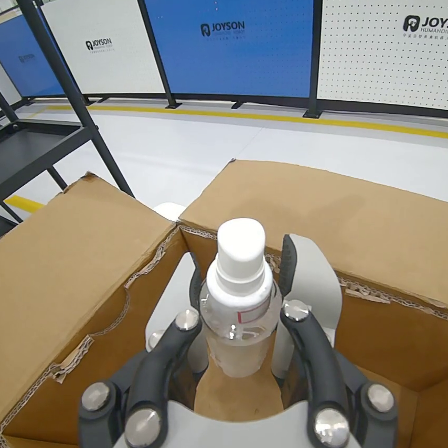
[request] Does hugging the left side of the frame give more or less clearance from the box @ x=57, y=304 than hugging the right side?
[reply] less
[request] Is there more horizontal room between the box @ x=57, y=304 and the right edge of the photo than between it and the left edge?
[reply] yes
